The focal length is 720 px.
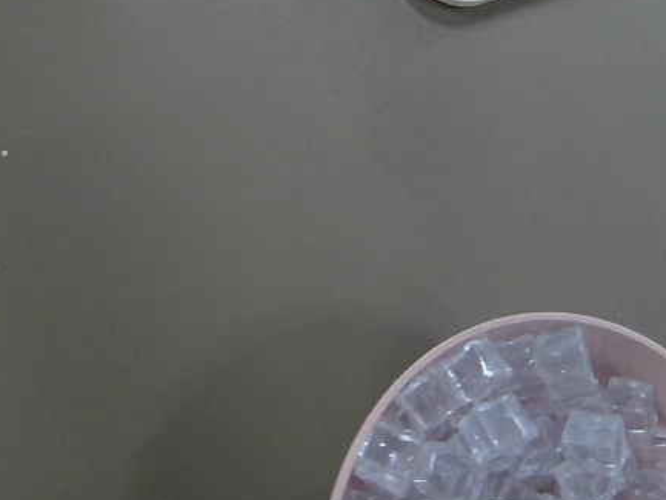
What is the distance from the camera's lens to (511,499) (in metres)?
0.316

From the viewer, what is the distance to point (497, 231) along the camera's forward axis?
0.413 m

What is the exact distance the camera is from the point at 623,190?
17.31 inches

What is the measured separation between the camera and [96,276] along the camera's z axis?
36.0 centimetres

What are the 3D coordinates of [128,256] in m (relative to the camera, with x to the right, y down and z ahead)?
(-0.103, 0.003, 0.366)

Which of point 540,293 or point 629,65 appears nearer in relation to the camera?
point 540,293

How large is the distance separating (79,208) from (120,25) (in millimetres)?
111

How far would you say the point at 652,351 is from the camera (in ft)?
0.999

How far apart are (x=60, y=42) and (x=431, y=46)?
216 millimetres

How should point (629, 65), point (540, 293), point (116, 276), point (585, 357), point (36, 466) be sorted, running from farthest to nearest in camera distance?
point (629, 65) > point (540, 293) > point (116, 276) > point (36, 466) > point (585, 357)

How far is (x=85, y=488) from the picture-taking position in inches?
13.08

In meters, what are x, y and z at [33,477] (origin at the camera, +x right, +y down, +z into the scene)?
(-0.135, 0.102, 0.329)

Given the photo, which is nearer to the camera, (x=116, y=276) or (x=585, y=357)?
(x=585, y=357)

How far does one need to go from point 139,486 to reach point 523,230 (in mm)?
248

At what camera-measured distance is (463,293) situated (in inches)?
15.64

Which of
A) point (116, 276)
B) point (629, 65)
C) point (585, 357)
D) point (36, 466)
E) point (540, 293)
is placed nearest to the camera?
point (585, 357)

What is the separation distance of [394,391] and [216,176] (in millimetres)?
168

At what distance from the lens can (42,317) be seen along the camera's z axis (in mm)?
349

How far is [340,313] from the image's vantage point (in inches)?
14.96

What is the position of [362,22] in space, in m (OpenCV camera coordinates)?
(0.018, -0.140, 0.435)

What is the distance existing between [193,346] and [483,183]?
191mm

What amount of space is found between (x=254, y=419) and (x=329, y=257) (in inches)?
3.65

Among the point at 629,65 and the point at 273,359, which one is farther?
the point at 629,65
